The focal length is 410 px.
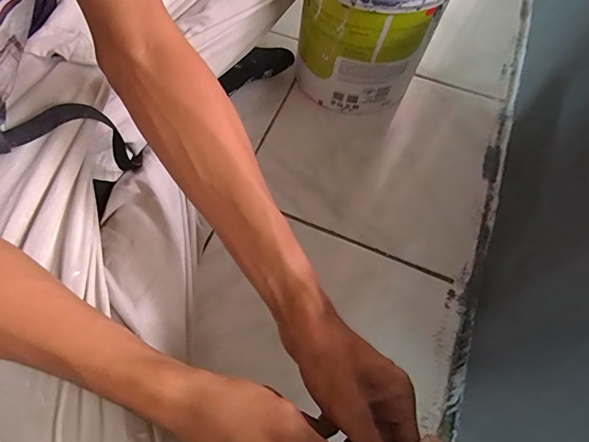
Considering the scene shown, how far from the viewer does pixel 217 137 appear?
312 mm

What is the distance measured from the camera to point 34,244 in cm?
33.4

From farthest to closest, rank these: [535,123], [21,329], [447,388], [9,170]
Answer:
[535,123] → [447,388] → [9,170] → [21,329]

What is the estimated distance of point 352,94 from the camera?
0.565 meters

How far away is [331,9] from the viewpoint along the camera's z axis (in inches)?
18.21

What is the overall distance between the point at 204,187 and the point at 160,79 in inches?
3.62

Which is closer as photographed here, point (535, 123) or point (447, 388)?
point (447, 388)

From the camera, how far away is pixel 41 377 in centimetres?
30.2

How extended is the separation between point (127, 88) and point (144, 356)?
0.678 feet

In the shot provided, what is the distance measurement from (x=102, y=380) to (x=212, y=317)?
215 mm

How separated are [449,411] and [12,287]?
41.7 centimetres

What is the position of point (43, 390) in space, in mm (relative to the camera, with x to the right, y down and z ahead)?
(-190, 127, 299)

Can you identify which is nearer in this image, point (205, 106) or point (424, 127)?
point (205, 106)

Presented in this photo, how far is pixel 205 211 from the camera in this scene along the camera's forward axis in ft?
1.071

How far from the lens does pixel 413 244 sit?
528 mm

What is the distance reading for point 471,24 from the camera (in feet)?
2.429

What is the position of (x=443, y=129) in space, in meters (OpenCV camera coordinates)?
(0.212, -0.137, 0.620)

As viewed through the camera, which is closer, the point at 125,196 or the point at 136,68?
the point at 136,68

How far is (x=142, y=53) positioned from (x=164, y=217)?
6.70 inches

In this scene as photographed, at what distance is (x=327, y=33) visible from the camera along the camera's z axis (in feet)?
1.628

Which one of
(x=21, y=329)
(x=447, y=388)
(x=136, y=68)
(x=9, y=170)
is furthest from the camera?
(x=447, y=388)

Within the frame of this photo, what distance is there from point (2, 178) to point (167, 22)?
216 mm

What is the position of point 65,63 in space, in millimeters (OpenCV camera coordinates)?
(-236, -163, 383)
